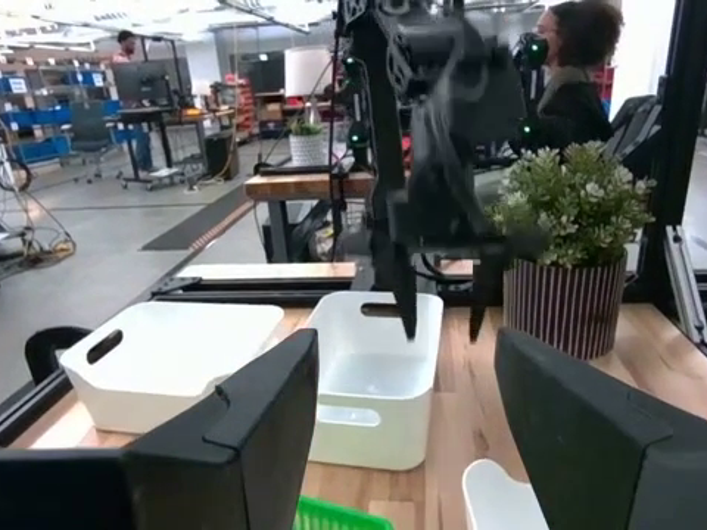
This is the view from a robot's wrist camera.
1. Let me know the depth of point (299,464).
~8.5 centimetres
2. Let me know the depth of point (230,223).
~390.6 centimetres
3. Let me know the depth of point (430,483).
~40.0 centimetres
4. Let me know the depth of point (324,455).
~42.9 centimetres
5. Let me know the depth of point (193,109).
~494.5 centimetres
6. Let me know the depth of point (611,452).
~6.3 centimetres
